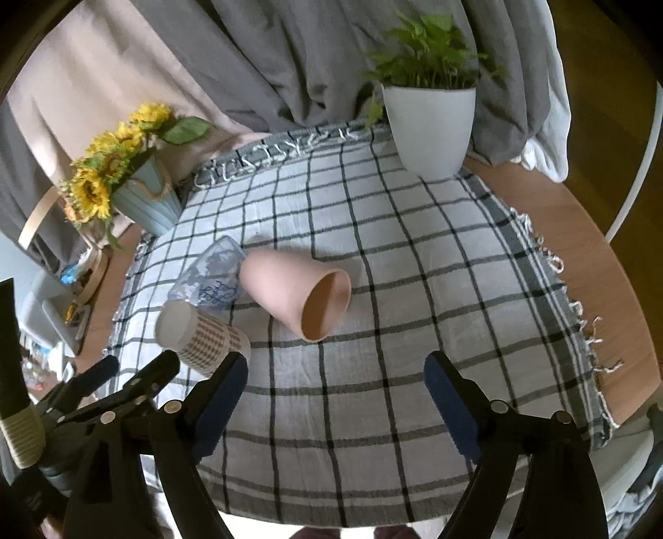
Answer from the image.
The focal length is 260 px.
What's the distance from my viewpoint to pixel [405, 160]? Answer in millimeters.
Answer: About 373 mm.
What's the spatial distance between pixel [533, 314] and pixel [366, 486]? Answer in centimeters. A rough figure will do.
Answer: About 24 cm.
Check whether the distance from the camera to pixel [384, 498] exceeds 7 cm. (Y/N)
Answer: Y.
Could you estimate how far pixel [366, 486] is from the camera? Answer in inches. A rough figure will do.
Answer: About 7 in.
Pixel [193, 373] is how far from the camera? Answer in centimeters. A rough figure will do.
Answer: About 27 cm.
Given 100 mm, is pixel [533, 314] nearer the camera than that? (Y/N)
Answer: N.
